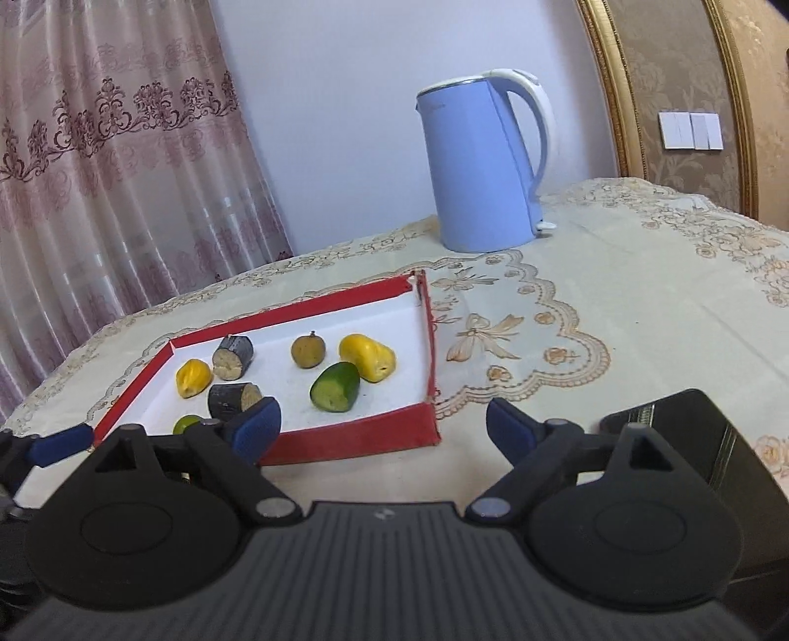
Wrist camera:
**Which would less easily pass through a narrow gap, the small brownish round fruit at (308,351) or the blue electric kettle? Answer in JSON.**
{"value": "the blue electric kettle"}

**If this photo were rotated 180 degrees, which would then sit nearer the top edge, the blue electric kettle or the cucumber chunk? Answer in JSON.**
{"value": "the cucumber chunk"}

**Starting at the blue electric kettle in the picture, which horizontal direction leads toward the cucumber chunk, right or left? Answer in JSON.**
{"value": "left"}

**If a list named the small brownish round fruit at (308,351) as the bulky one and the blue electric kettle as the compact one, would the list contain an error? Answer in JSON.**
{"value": "yes"}

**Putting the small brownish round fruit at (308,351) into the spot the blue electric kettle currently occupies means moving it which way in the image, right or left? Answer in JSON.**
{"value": "right"}

